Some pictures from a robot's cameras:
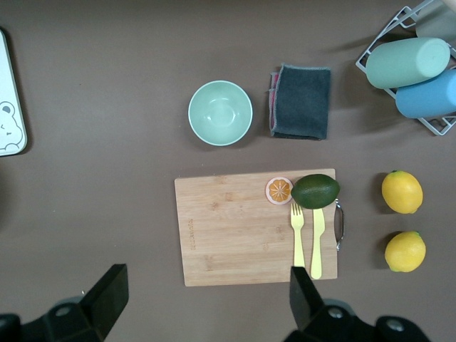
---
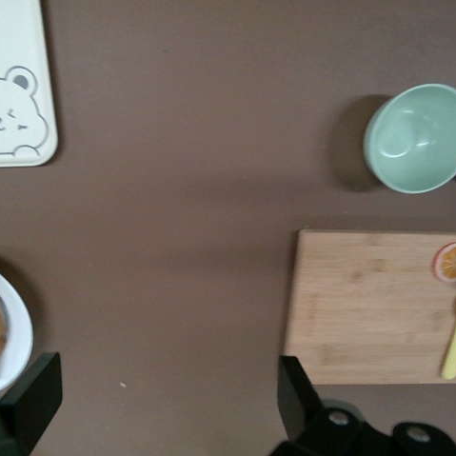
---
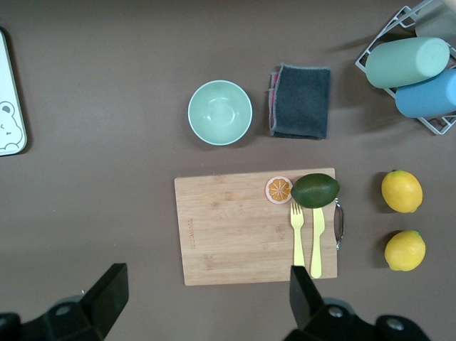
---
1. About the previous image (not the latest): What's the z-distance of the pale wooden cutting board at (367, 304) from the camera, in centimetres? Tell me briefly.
Maybe 51.3 cm.
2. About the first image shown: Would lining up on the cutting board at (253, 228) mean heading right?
Yep.
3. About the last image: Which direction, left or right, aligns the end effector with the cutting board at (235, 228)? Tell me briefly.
Easy: right.
